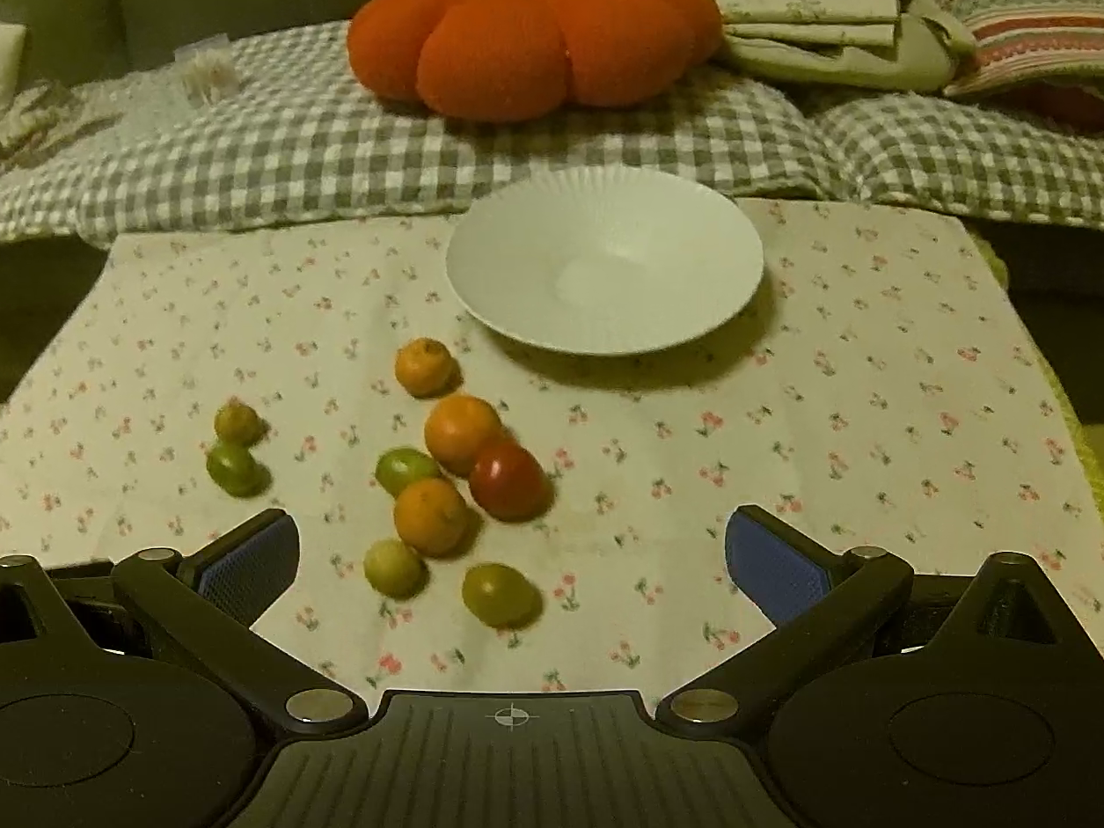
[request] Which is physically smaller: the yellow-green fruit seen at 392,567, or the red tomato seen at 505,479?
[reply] yellow-green fruit
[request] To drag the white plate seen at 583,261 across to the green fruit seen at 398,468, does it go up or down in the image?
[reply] down
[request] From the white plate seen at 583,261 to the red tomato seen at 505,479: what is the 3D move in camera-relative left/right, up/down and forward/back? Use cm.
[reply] 5.4 to the left, 12.8 down, 15.5 back
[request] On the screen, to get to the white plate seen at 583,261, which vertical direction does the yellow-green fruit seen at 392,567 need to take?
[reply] up
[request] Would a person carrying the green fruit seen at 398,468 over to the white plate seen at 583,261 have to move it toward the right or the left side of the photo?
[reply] right
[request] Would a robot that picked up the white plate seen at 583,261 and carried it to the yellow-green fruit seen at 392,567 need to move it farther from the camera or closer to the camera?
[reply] closer
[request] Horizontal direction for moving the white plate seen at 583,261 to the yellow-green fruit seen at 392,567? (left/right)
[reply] left
